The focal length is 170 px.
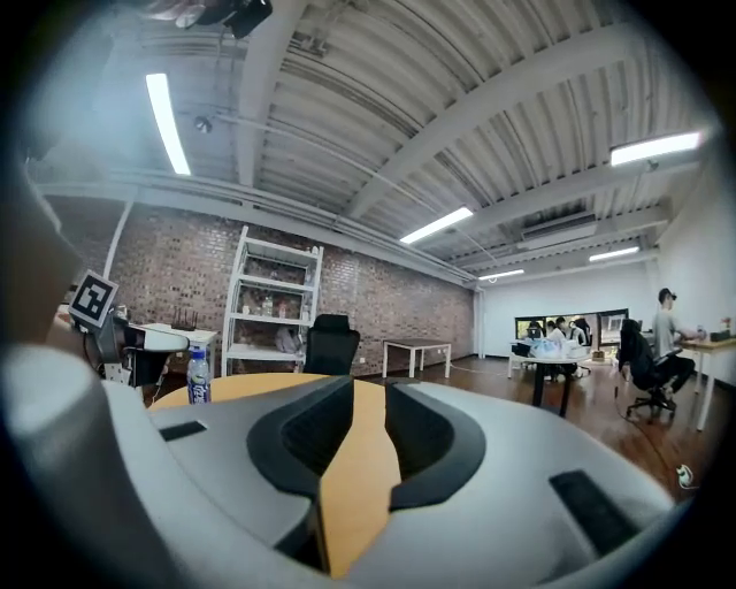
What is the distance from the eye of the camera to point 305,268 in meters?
2.490

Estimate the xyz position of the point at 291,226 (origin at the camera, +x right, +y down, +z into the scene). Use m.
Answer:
(-1.211, -1.010, 2.443)

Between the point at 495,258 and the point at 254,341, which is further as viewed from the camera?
the point at 495,258

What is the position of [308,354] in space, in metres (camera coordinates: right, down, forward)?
(-0.518, 0.529, 1.367)

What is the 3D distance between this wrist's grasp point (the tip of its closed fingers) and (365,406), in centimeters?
58.4

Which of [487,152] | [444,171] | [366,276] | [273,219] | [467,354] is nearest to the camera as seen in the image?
[487,152]

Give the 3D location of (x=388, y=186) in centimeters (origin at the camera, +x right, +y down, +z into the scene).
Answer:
(20.5, -122.5, 184.7)

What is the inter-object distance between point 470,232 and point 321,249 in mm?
2358

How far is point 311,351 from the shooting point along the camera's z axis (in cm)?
136.8

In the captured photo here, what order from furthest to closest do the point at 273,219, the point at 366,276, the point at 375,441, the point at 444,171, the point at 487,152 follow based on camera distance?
the point at 366,276
the point at 273,219
the point at 444,171
the point at 487,152
the point at 375,441

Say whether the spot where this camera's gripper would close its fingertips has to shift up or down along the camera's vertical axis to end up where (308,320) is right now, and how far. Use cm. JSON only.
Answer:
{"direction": "down", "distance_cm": 28.0}

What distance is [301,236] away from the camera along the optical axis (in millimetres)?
2573

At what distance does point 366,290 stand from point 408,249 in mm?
1132

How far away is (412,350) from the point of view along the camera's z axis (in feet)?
8.313

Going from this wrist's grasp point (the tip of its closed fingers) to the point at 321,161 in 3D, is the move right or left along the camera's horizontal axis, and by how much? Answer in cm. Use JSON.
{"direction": "left", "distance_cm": 58.4}

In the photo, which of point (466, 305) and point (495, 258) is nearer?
point (495, 258)

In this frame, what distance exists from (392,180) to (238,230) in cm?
216.3

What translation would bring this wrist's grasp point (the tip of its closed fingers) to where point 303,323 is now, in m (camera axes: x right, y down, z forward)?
(-0.743, 0.303, 1.739)

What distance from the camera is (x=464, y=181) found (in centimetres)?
187.7

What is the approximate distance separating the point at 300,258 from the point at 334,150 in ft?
4.424

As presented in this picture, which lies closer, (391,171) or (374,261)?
(391,171)

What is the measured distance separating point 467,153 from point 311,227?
2.370m

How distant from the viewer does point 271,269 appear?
7.327 ft

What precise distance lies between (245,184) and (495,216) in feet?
11.192

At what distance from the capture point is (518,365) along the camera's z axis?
10.589 ft

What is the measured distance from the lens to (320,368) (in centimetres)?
133.9

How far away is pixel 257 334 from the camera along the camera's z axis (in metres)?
2.006
